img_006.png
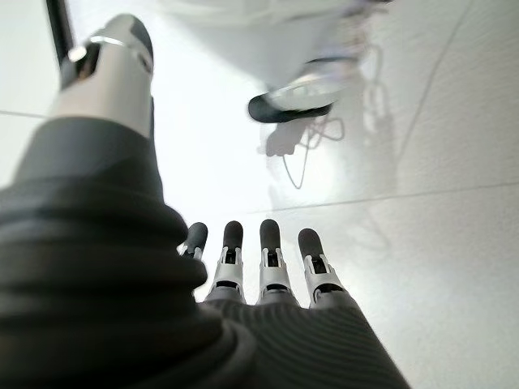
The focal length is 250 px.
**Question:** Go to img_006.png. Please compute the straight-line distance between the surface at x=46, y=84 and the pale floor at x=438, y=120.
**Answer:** 0.849 m

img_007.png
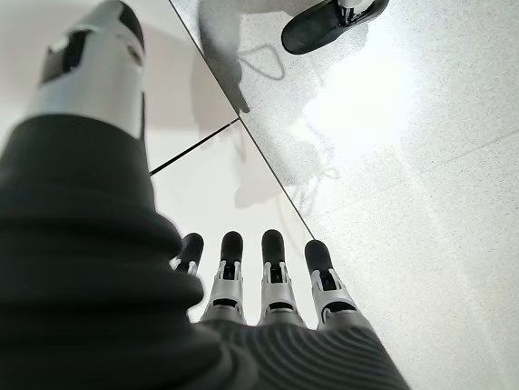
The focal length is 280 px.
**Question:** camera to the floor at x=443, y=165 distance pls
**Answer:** 0.588 m

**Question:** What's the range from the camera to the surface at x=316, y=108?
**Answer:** 0.573 m

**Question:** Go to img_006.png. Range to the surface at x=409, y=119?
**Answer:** 0.570 m

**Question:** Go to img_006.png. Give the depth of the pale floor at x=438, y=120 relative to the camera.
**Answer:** 0.560 m

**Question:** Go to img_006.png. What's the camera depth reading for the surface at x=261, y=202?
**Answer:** 0.629 m

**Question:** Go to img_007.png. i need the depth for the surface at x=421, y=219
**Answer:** 0.622 m

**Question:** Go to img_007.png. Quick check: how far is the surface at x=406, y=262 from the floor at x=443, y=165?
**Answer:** 0.216 m

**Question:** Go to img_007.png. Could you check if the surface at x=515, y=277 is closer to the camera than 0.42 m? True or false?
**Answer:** false

